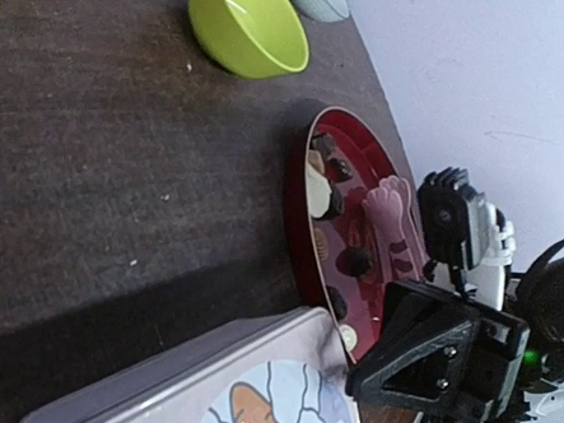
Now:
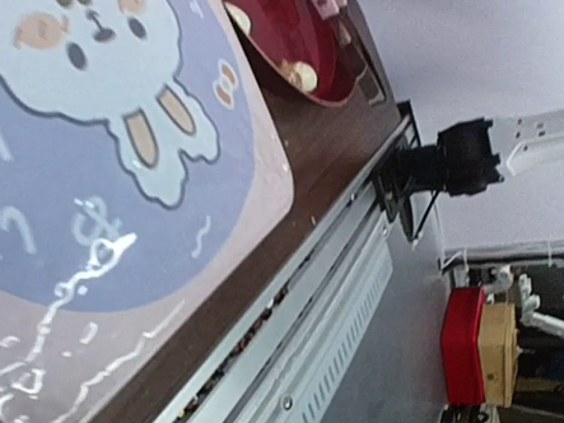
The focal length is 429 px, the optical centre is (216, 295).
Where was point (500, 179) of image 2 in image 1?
[532, 418]
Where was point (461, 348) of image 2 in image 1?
out of view
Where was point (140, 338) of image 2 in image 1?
out of view
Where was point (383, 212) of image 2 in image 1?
out of view
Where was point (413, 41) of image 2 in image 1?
hidden
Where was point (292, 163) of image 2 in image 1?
out of view
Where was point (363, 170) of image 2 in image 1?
[417, 419]
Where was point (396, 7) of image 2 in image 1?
hidden
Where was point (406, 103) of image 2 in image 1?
hidden
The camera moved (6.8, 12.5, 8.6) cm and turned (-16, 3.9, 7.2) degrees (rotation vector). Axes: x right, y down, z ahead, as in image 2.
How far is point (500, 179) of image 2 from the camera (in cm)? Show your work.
Same point in image 1: (532, 418)
Lens distortion: too large to triangulate
Estimated depth ≈ 41.7 cm
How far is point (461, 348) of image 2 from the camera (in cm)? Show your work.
Same point in image 1: out of view, so can't triangulate
Estimated depth ≈ 67.0 cm
